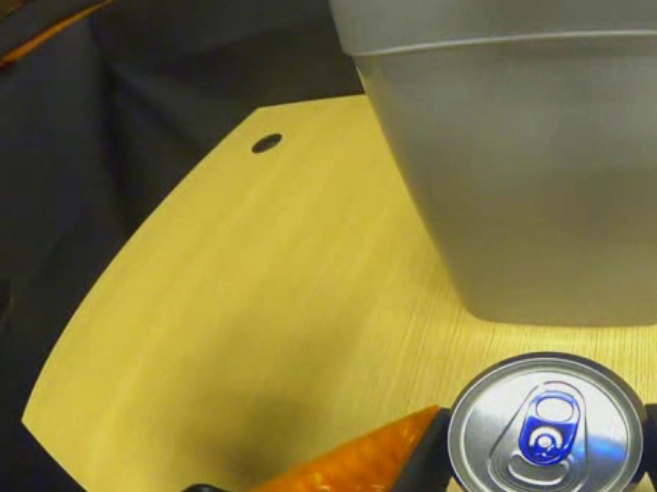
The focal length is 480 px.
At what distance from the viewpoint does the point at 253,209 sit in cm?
53.3

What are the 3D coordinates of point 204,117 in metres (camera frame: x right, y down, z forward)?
(-0.264, -0.263, 0.854)

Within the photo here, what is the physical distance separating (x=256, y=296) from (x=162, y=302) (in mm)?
134

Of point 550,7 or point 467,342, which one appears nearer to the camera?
point 550,7

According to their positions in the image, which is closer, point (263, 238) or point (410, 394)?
point (410, 394)

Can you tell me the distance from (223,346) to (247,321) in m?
0.03

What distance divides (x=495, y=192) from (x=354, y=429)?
184mm

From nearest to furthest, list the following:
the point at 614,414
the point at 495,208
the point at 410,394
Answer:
1. the point at 614,414
2. the point at 495,208
3. the point at 410,394

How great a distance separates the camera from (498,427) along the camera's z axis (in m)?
0.12

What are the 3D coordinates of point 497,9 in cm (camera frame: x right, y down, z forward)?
(5.2, -9.7, 13.8)

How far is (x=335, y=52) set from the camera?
26.61 inches

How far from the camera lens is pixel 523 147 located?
0.17m

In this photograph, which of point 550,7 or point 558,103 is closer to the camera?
point 550,7

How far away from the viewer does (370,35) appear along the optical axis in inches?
6.82

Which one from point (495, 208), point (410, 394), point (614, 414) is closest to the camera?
point (614, 414)

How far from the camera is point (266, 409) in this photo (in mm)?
310

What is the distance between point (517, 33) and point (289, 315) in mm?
290

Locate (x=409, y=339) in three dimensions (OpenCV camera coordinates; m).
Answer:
(0.052, 0.071, 0.304)

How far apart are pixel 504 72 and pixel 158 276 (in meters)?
0.46

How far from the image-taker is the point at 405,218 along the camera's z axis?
40.9cm

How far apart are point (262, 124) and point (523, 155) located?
25.04 inches

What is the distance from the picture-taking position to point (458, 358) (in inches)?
10.85

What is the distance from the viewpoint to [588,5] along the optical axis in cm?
11.9
